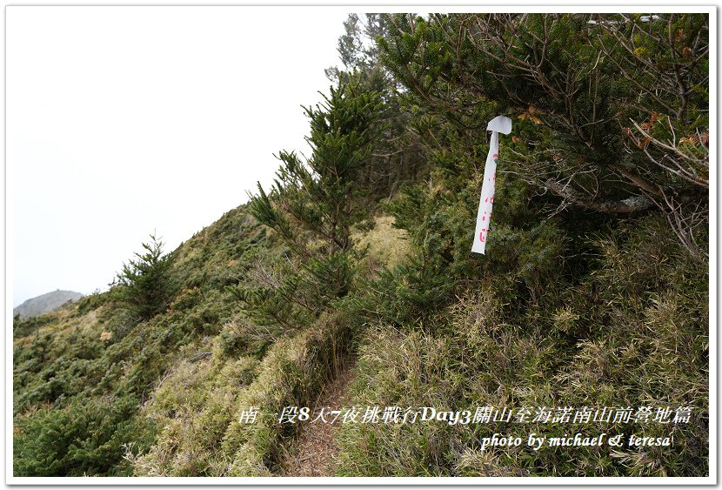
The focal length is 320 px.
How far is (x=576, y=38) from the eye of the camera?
247 cm

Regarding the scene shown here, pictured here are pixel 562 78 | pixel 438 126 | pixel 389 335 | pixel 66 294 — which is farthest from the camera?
pixel 66 294

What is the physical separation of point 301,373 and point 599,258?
11.9 ft

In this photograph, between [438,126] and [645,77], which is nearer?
[645,77]

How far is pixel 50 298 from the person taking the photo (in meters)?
16.9

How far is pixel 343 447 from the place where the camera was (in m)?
2.93

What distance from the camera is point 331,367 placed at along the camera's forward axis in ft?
14.6

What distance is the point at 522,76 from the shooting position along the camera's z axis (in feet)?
7.24

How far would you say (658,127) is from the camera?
6.59ft

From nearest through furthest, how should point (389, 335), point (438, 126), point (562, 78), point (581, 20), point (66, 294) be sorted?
point (562, 78) → point (581, 20) → point (389, 335) → point (438, 126) → point (66, 294)

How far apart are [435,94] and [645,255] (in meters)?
2.19

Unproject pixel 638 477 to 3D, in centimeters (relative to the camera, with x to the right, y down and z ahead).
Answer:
(168, 141, 194)

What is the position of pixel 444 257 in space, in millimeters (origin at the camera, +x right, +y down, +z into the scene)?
(1013, 149, 3902)

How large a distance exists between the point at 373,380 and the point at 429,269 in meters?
1.36

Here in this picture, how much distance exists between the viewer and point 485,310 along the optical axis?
10.4 ft

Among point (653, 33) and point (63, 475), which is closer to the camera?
point (653, 33)

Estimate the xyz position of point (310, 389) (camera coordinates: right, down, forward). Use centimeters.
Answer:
(-65, 188, 417)

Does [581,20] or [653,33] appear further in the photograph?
[581,20]

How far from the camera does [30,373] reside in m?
9.07

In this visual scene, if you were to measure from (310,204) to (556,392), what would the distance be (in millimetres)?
4050

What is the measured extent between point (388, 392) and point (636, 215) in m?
2.84

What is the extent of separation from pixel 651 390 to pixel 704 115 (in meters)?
1.83

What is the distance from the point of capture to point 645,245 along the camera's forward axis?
105 inches
